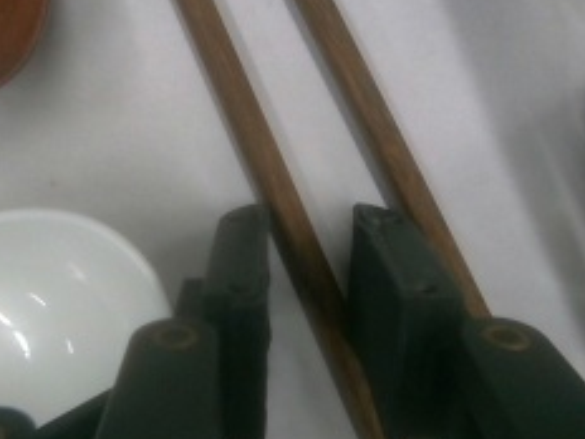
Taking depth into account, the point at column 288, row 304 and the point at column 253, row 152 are 3 cm apart.
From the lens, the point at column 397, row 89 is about 11 cm away.
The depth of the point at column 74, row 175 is 10 cm.
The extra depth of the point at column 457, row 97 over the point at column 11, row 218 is 2 cm.
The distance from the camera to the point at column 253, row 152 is 11 cm.
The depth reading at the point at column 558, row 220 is 12 cm.
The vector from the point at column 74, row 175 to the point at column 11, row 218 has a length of 2 cm.
